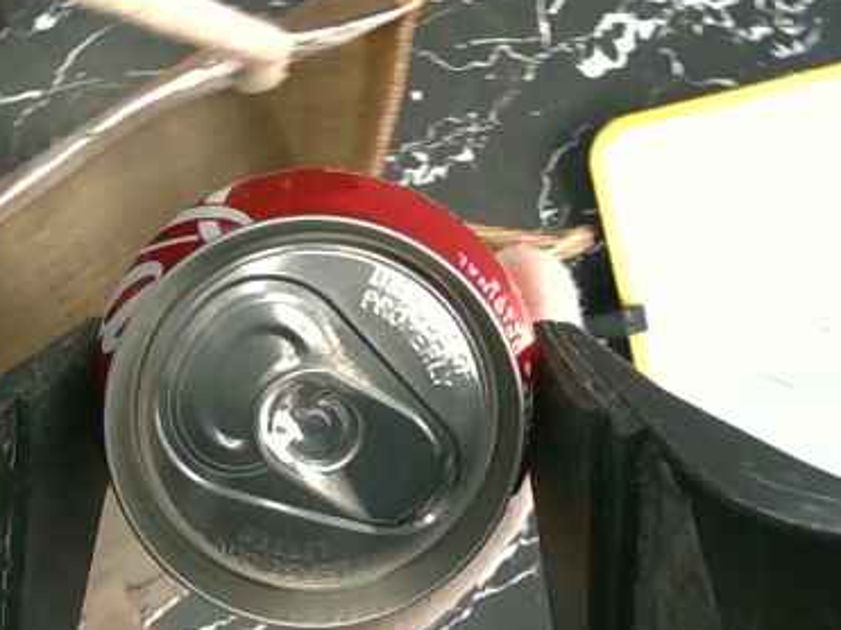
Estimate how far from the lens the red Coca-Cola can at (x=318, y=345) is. around 114 millimeters
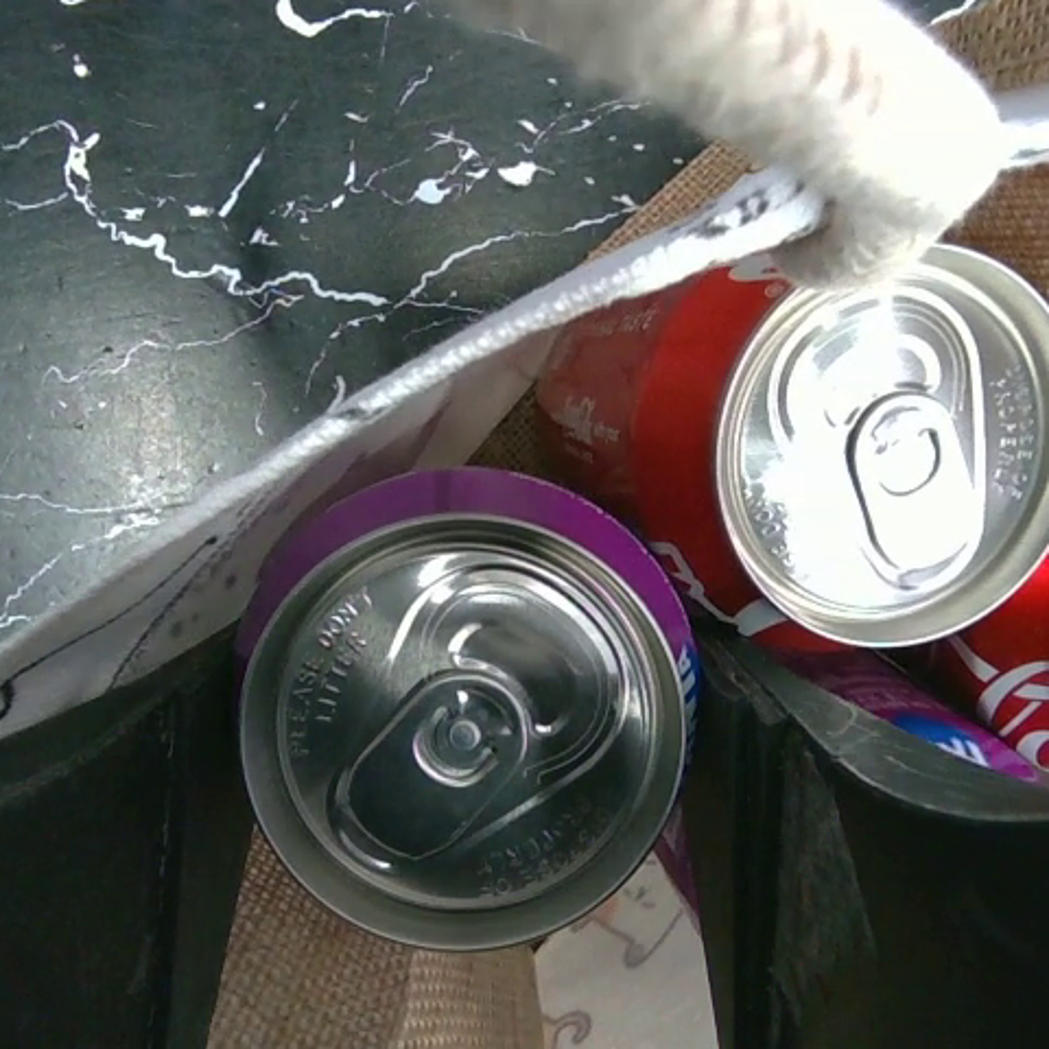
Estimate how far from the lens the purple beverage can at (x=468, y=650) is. around 101 millimeters
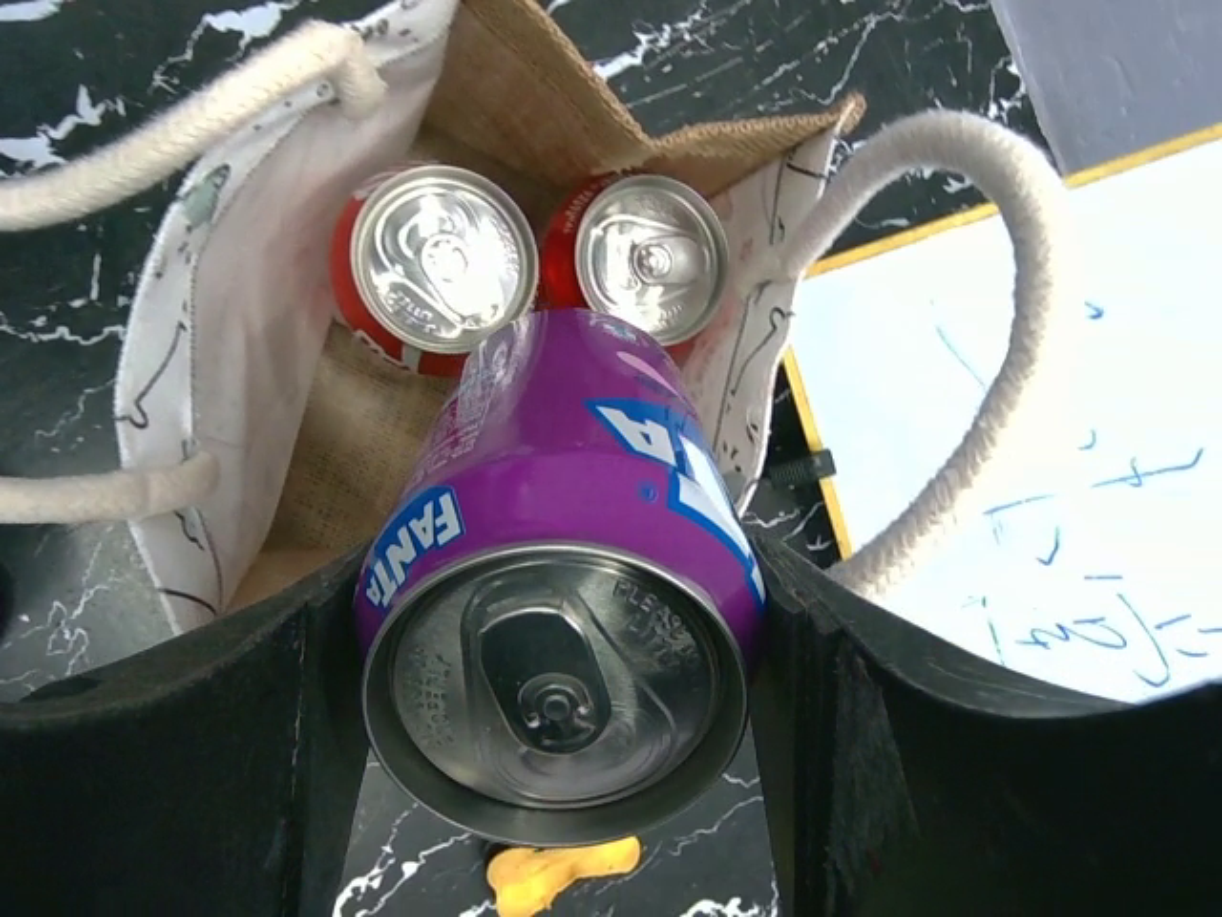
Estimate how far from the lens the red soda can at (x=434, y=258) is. around 217 millimeters
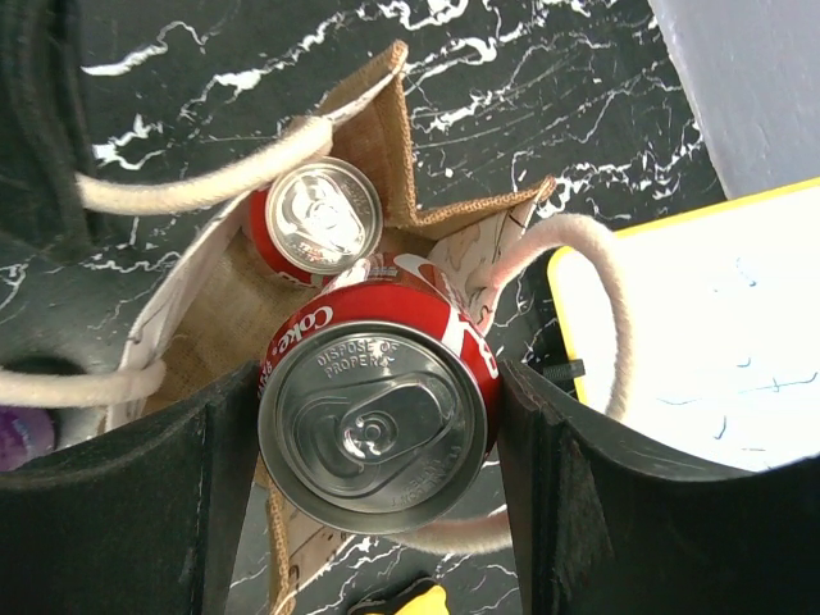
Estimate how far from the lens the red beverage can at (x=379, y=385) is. around 115 millimeters
